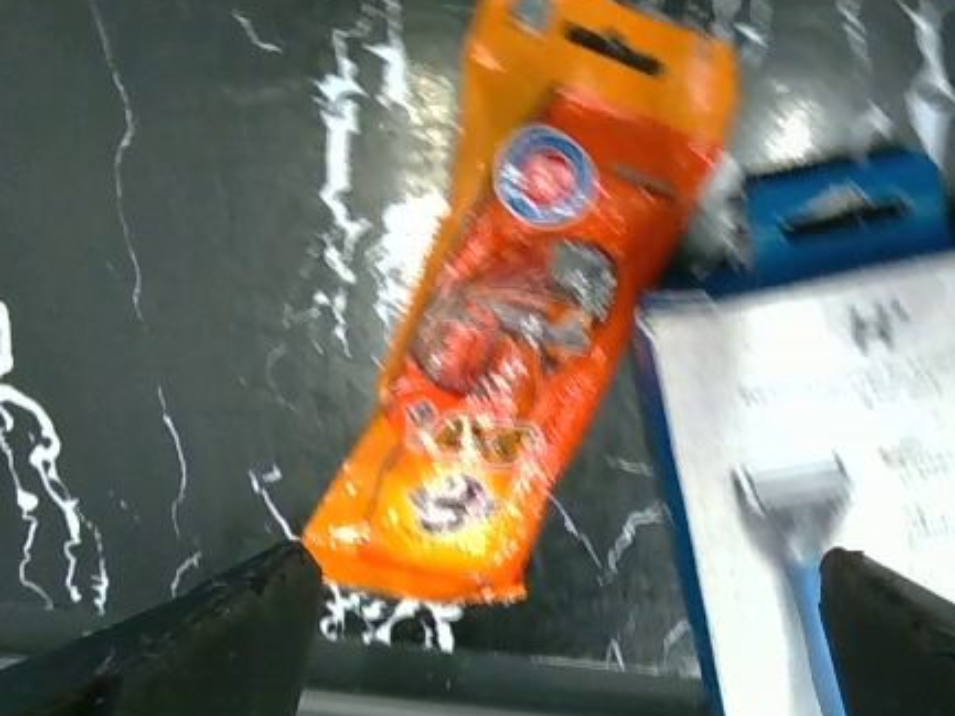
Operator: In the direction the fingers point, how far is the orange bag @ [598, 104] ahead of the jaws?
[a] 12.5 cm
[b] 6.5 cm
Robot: [a] 12.5 cm
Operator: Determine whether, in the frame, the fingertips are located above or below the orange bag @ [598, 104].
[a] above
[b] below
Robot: [b] below
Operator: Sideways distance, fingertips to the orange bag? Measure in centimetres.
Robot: Right: 0.4 cm.
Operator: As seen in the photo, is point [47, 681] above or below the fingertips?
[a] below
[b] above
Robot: [a] below
